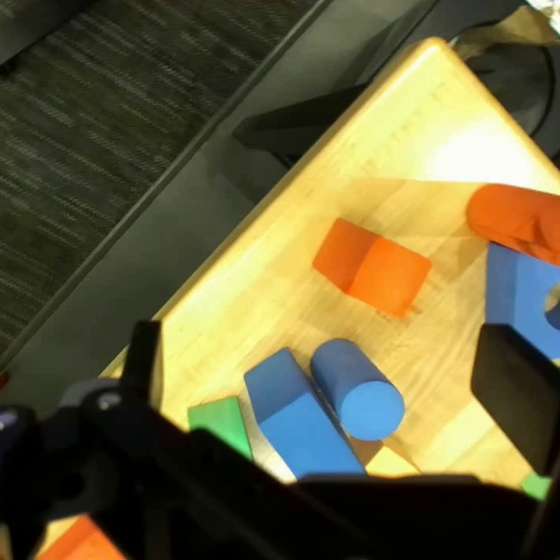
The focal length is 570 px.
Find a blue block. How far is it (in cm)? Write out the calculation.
Location: (299, 430)
Endpoints: (271, 444), (324, 410)
Apparent size = sqrt((324 - 271)**2 + (444 - 410)**2) = 63 px
Actual size ~ 3.7 cm
Depth = focal length * actual size / apparent size = 570 * 3.7 / 63 = 33.5 cm
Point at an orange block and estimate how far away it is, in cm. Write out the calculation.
Location: (379, 273)
Endpoints: (356, 297), (384, 239)
Apparent size = sqrt((384 - 356)**2 + (297 - 239)**2) = 64 px
Actual size ~ 3.5 cm
Depth = focal length * actual size / apparent size = 570 * 3.5 / 64 = 31.2 cm
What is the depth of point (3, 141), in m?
1.344
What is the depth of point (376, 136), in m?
0.374
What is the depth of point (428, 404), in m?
0.419
